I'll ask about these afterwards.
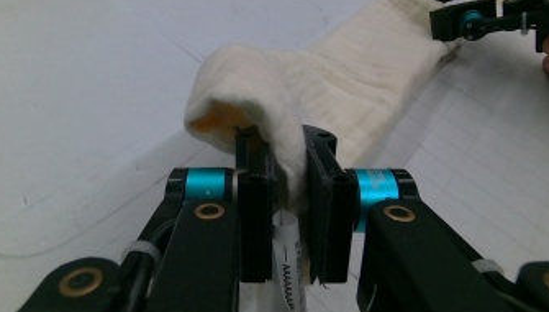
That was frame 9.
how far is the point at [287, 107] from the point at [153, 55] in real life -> About 15 cm.
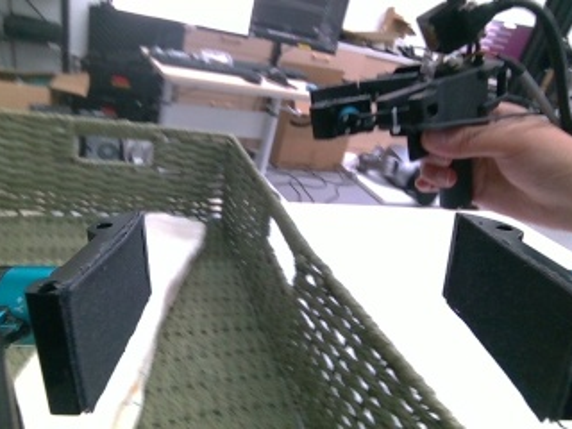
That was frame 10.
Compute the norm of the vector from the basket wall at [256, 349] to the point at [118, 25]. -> I'd say 289 cm.
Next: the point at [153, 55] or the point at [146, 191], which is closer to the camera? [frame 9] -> That would be the point at [146, 191].
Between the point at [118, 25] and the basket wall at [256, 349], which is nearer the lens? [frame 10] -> The basket wall at [256, 349].
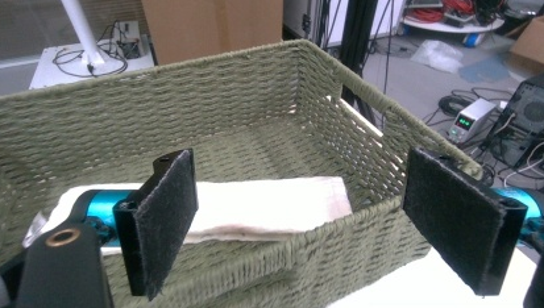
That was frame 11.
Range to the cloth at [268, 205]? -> The depth is 29 cm.
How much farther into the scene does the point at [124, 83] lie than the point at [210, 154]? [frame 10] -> Depth difference is 211 cm.
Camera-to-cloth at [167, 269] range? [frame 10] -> 35 cm or so.
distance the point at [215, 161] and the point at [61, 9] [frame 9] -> ~16 cm
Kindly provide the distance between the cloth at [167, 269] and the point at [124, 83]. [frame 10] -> That's roughly 259 cm.
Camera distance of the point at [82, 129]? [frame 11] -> Estimated at 32 cm.
